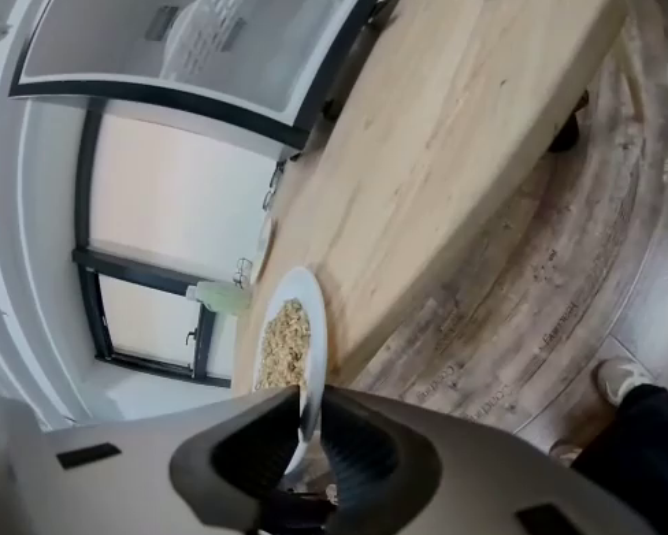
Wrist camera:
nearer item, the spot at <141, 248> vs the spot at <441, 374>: the spot at <441, 374>
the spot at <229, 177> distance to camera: 868 millimetres
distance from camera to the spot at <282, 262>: 263 millimetres
